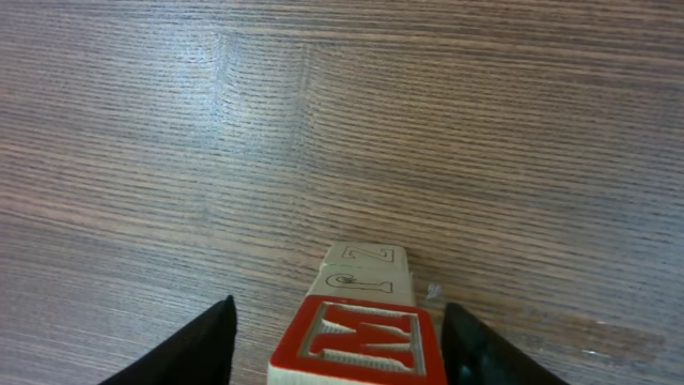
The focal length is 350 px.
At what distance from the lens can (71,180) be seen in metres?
0.168

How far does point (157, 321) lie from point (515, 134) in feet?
0.602

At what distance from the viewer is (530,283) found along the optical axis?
14.1 cm

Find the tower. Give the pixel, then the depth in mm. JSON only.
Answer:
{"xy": [358, 305], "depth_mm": 83}

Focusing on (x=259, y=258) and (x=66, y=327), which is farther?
(x=66, y=327)

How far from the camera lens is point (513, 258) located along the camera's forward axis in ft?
0.461

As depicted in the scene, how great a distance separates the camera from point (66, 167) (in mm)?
167

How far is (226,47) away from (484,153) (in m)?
0.117

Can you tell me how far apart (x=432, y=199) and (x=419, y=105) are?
0.038 meters

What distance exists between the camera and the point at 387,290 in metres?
0.097

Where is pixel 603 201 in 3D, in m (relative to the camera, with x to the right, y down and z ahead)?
(0.102, 0.004, 0.133)

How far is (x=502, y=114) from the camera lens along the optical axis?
5.31 inches

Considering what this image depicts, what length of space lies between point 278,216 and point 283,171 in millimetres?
20

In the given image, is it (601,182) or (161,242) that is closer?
(601,182)

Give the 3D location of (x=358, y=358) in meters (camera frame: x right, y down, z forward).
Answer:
(0.004, 0.031, 0.063)

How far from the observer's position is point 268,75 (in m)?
0.147

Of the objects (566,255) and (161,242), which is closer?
(566,255)

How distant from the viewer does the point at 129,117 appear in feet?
0.523
